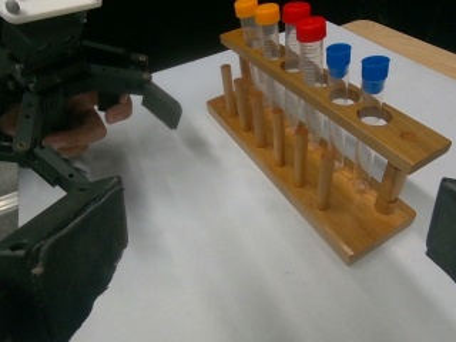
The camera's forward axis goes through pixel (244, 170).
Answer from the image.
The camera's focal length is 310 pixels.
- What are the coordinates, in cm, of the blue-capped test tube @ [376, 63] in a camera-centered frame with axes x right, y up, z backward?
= 8.0, 6.5, -18.6
